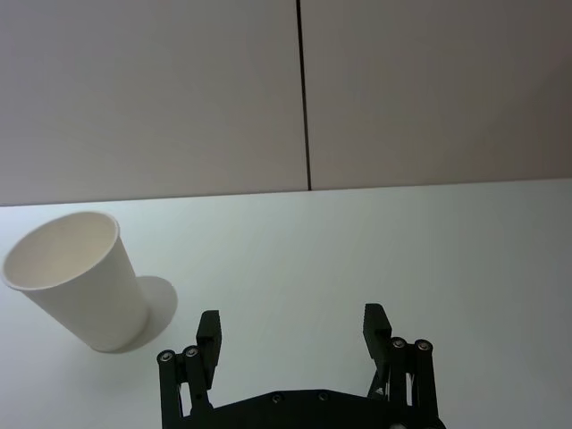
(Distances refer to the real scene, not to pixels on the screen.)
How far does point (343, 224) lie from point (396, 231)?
2.48 inches

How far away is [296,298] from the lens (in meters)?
0.364

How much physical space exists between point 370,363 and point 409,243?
0.154 m

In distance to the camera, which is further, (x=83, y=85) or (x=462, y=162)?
(x=462, y=162)

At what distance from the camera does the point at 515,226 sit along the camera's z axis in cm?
40.8

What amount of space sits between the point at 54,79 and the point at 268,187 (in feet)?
0.933

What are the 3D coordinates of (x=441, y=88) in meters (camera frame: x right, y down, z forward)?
(0.177, -0.140, 0.389)

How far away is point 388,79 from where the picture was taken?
0.386 m

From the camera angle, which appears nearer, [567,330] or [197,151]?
[567,330]

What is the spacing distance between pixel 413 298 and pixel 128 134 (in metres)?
0.388

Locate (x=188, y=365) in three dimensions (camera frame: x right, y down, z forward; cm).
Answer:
(-3.7, 6.0, 13.8)

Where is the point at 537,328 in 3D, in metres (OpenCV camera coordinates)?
(0.232, 0.103, 0.318)

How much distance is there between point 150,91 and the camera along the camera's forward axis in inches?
16.06

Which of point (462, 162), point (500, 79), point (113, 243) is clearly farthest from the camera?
point (462, 162)

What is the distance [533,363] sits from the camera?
0.296 meters

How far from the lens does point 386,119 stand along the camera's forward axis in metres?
0.417

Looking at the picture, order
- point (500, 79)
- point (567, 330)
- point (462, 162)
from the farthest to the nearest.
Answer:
1. point (462, 162)
2. point (500, 79)
3. point (567, 330)

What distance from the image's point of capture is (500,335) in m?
0.316

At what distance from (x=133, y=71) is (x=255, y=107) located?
141mm

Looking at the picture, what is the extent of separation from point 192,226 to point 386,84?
29.2 cm

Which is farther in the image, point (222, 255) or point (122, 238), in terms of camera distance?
point (122, 238)

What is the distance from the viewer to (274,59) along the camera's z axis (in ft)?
1.243

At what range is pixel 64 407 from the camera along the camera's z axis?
0.993 ft
